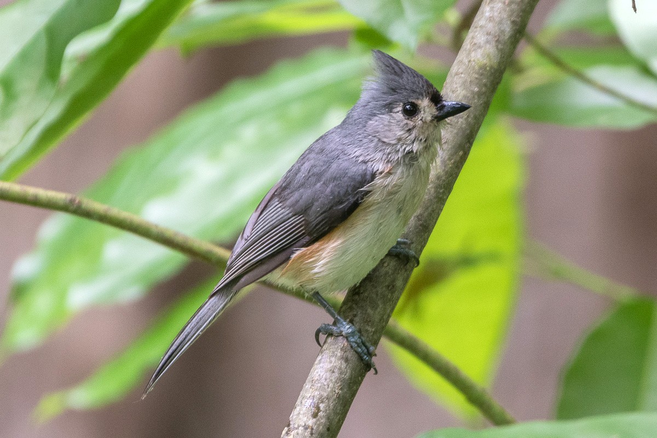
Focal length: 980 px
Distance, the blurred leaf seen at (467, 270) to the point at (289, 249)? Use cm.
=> They're about 9.9 cm apart.
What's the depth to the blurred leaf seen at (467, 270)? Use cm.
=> The camera is 37.7 cm from the blurred leaf seen at (467, 270).
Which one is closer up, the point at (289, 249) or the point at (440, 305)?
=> The point at (289, 249) is the nearer one.
